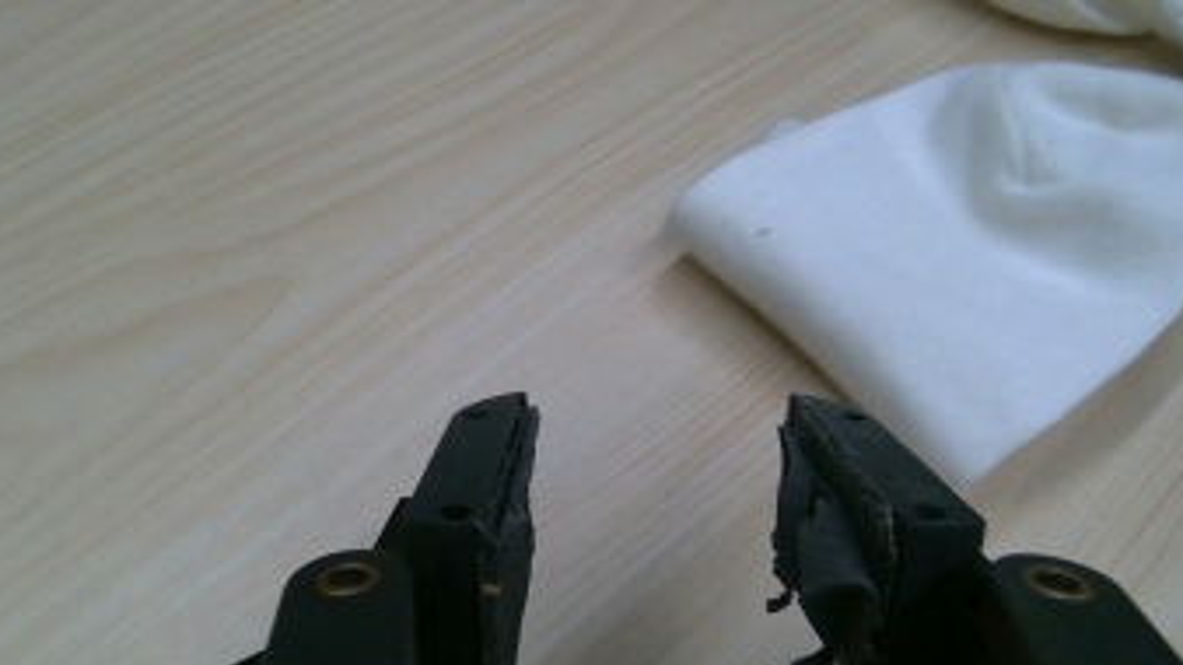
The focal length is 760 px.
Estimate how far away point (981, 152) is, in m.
0.160
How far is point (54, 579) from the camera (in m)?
0.133
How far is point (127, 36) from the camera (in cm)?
21.1
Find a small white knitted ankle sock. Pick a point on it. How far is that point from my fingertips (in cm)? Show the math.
Where the fingertips would meet: at (664, 463), depth ≈ 11.2 cm
Small white knitted ankle sock: at (967, 232), depth ≈ 15.6 cm
Ahead = object depth − fingertip depth = 15.6 − 11.2 = 4.4 cm
Right of the fingertips ≈ 6.7 cm
Down from the fingertips ≈ -4.5 cm
Straight-line distance = √(ahead² + right² + down²) = √(4.4² + 6.7² + (-4.5)²) = 9.2 cm
